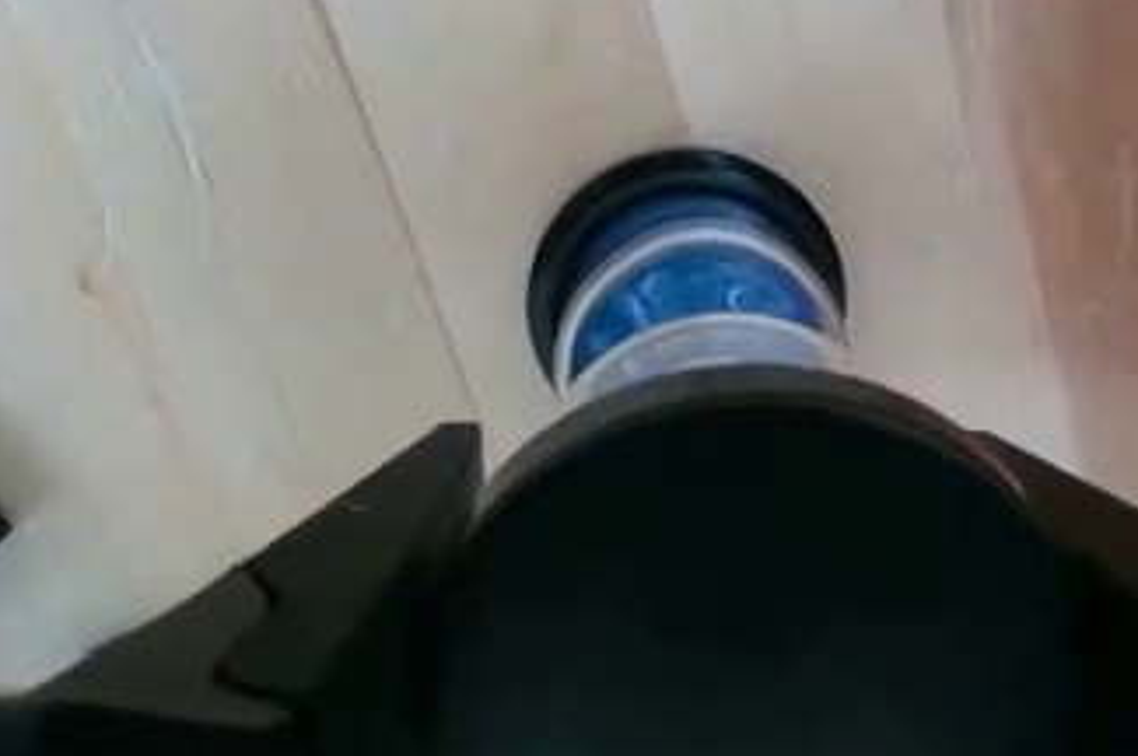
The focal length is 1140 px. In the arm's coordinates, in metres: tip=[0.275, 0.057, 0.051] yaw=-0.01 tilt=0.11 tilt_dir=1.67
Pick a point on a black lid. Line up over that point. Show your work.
Black lid: pixel (758, 680)
Where the gripper would land: (719, 479)
Offset right in the image ≈ 0.000 m
Offset up in the image ≈ 0.002 m
Image right, in the arm's axes = (cos(yaw), sin(yaw)) = (cos(-0.01), sin(-0.01)) = (1.000, -0.010)
Image up, in the arm's axes = (-sin(yaw), cos(yaw)) = (0.010, 1.000)
Move = offset right × image right + offset up × image up = 0.000 × (1.000, -0.010) + 0.002 × (0.010, 1.000) = (0.000, 0.002) m
Target = tip + move = (0.275, 0.057) + (0.000, 0.002) = (0.275, 0.059) m
Length of the move = √(0.000² + 0.002²) = 0.002 m
Lined up already (within 0.02 m)? 0.002 < 0.02, so yes
